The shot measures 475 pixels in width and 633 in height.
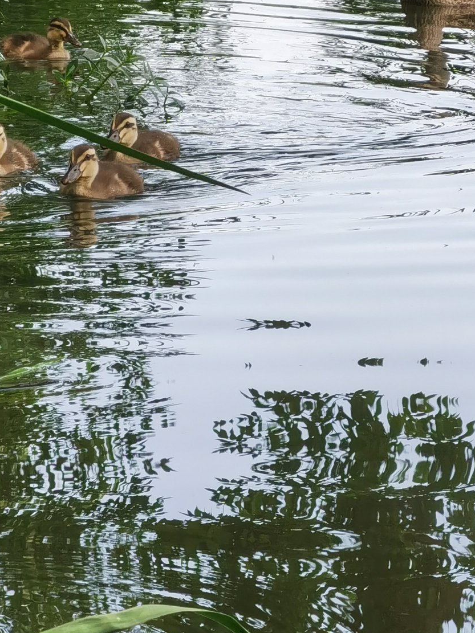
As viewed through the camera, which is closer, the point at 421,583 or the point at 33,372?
the point at 421,583

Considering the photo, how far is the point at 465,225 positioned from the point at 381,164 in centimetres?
88

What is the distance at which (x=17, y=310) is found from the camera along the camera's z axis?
4.89 metres

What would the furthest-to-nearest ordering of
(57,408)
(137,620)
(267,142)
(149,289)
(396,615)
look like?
(267,142) > (149,289) > (57,408) > (396,615) > (137,620)

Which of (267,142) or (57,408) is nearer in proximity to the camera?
(57,408)

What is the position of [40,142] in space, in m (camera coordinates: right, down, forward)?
(-0.75, -0.66, 7.01)

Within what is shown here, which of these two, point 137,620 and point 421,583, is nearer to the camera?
point 137,620

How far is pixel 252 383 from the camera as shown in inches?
168

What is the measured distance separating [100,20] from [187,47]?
0.74 m

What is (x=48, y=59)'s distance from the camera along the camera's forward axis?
7.78m

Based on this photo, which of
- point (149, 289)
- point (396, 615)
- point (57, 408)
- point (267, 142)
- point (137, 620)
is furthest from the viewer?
point (267, 142)

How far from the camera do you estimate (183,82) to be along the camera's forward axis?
7.61m

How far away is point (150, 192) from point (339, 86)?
1629 mm

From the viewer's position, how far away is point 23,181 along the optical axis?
6.32 m

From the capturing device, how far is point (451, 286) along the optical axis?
495 cm

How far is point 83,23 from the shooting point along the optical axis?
28.7 feet

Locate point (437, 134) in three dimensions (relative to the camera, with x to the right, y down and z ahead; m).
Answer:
(0.74, -0.67, 6.74)

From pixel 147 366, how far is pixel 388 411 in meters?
0.63

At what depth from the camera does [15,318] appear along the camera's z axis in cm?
482

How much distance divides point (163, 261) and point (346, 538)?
76.0 inches

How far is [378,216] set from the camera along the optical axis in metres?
5.66

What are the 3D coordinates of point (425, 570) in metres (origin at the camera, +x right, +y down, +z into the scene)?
(0.35, 0.46, 3.40)

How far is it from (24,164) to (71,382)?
88.0 inches
